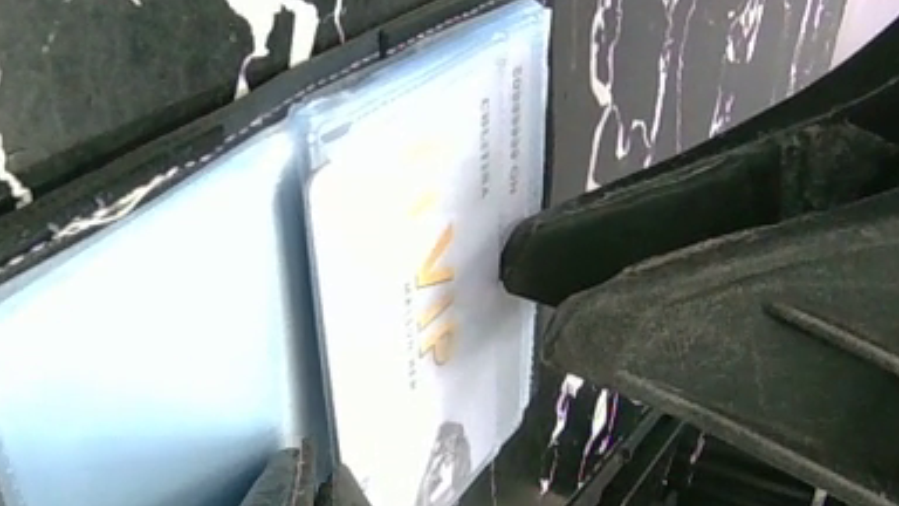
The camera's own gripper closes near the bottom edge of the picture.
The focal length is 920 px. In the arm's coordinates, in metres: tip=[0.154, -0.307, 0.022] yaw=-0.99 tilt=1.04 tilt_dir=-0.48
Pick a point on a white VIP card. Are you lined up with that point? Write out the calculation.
White VIP card: pixel (427, 151)
Spot straight below the gripper: (271, 468)
Offset right in the image ≈ 0.028 m
Offset up in the image ≈ 0.050 m
Image right, in the arm's axes = (cos(yaw), sin(yaw)) = (cos(-0.99), sin(-0.99)) = (0.549, -0.836)
Image up, in the arm's axes = (-sin(yaw), cos(yaw)) = (0.836, 0.549)
Move = offset right × image right + offset up × image up = 0.028 × (0.549, -0.836) + 0.050 × (0.836, 0.549) = (0.057, 0.004) m
New position = tip + move = (0.154, -0.307) + (0.057, 0.004) = (0.211, -0.303) m
Distance to move = √(0.057² + 0.004²) = 0.057 m
Lined up (within 0.02 m)? 0.057 ≥ 0.02, so no
